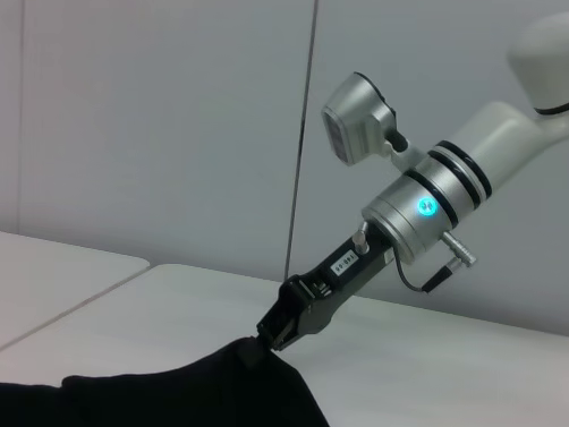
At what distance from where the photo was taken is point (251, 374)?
20.58 inches

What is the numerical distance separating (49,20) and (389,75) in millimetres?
429

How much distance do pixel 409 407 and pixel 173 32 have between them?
0.52 m

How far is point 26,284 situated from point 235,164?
0.923ft

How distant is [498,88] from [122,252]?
0.50 meters

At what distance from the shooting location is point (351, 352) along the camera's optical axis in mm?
653

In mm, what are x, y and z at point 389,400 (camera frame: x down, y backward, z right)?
(152, -565, 85)

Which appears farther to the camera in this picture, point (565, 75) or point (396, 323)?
point (396, 323)

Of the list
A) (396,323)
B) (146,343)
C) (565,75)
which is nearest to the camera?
(565,75)

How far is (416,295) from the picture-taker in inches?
32.63

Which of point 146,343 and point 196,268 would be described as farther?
point 196,268

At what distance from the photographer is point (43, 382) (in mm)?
526

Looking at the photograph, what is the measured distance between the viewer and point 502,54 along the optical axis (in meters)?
0.77

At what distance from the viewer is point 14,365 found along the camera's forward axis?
548 millimetres

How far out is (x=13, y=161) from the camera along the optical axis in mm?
906

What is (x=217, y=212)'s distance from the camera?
86.9 centimetres

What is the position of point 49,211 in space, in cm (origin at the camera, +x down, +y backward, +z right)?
(-0.3, -91.0, -31.2)

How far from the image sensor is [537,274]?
0.80 meters

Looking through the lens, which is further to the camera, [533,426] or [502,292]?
[502,292]

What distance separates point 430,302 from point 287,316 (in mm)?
332

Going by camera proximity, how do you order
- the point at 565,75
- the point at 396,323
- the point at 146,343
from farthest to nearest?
1. the point at 396,323
2. the point at 146,343
3. the point at 565,75

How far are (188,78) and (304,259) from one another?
0.871ft

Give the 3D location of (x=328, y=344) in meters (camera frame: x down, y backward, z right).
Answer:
(0.126, -0.665, 0.042)
